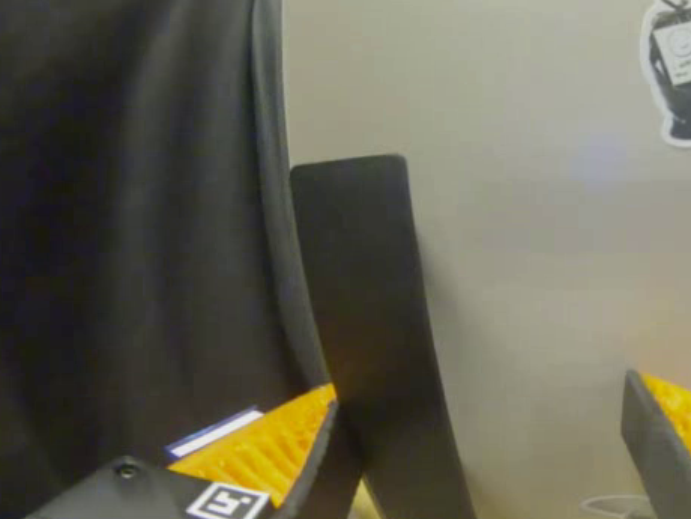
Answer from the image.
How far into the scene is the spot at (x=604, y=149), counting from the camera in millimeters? Approx. 118 mm
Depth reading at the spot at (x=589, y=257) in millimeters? Approx. 126 mm
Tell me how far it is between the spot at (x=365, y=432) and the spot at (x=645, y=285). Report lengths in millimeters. Approx. 94 mm
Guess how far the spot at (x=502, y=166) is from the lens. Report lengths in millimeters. Approx. 130 mm
